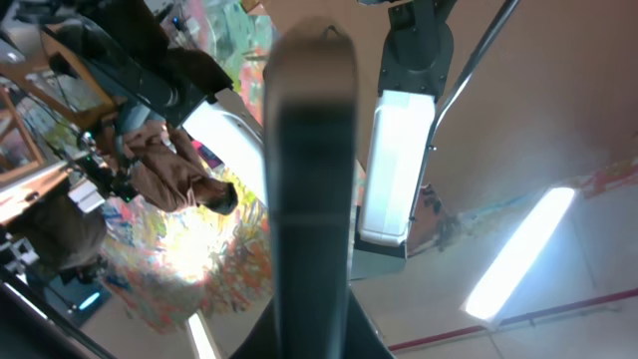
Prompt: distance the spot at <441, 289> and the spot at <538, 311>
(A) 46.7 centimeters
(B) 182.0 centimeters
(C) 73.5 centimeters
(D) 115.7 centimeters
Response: C

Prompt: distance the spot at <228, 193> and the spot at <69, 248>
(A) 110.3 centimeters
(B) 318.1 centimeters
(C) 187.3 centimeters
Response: A

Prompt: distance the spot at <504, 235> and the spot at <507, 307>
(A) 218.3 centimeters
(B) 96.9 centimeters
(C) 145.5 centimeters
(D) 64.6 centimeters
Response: D

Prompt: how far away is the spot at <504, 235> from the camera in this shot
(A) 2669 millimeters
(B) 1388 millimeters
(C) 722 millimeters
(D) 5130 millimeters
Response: A

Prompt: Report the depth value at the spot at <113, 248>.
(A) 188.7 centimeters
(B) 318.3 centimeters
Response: B

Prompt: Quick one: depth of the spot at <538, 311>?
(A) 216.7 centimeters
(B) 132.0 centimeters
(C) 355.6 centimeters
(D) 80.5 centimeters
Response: A

